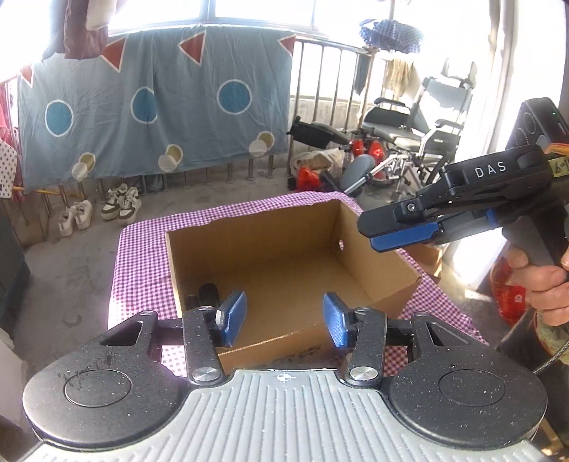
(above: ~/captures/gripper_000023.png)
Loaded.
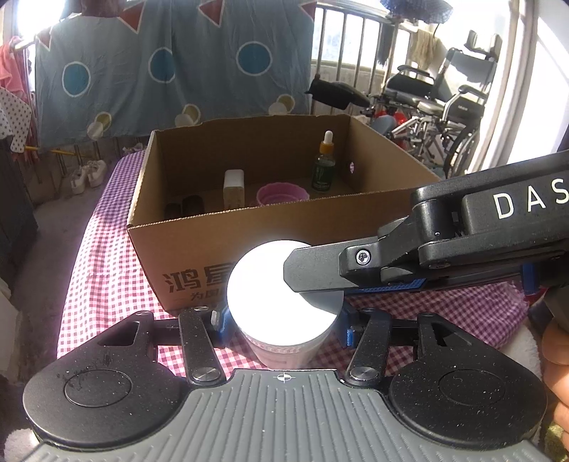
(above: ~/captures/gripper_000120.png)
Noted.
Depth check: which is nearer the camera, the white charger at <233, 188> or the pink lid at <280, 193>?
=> white charger
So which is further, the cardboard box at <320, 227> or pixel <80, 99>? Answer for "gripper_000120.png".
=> pixel <80, 99>
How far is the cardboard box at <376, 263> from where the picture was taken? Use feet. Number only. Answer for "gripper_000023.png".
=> 1.3
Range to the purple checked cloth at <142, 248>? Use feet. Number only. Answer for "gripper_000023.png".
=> 1.5
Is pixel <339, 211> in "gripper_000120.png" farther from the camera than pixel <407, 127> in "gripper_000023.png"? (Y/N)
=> N.
